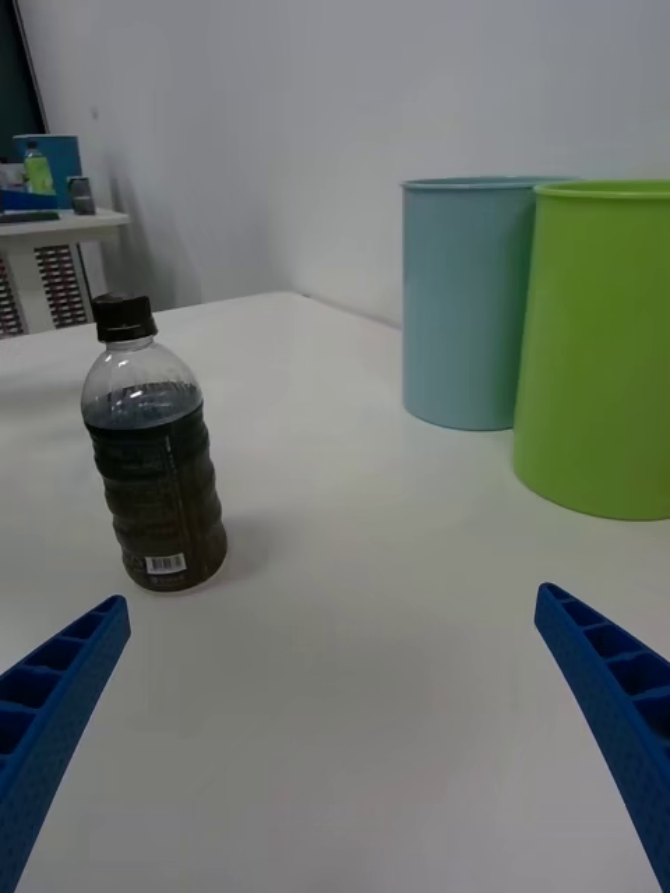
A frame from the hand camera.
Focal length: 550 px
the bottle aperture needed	65 millimeters.
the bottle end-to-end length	184 millimeters.
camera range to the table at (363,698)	278 millimeters.
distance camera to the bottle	303 millimeters.
